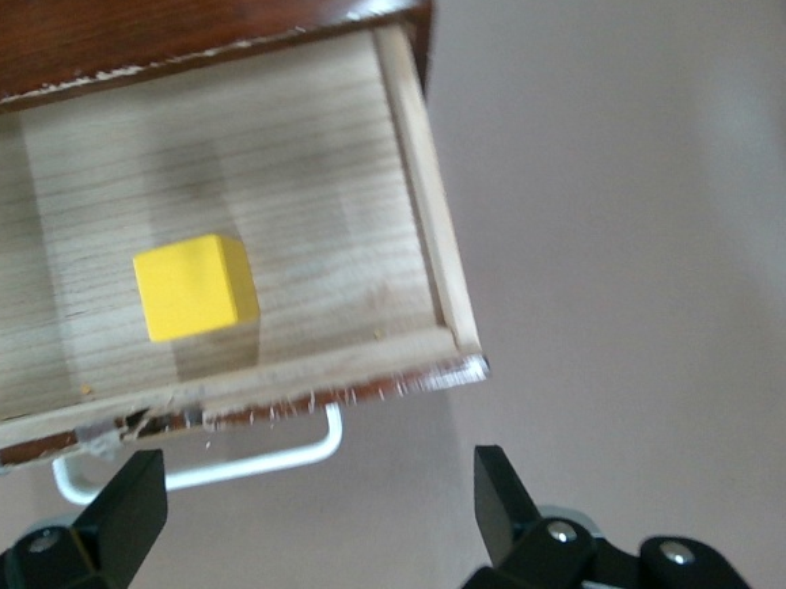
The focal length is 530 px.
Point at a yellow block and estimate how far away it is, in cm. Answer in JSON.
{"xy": [196, 284], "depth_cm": 27.3}
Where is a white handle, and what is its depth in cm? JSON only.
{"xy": [72, 483], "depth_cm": 29.4}
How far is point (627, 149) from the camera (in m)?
0.424
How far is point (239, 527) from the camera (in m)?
0.412
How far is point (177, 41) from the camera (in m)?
0.240
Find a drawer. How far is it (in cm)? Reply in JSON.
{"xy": [295, 151], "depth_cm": 32.1}
